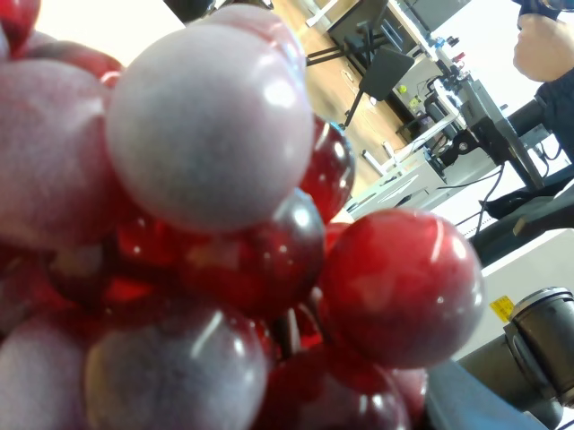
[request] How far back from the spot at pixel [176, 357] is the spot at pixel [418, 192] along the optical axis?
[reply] 97.1 centimetres.
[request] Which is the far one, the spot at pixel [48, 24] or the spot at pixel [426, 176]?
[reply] The spot at pixel [426, 176].
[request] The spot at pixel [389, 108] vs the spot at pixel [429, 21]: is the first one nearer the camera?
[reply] No.
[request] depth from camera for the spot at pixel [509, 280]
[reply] 75.4 centimetres.
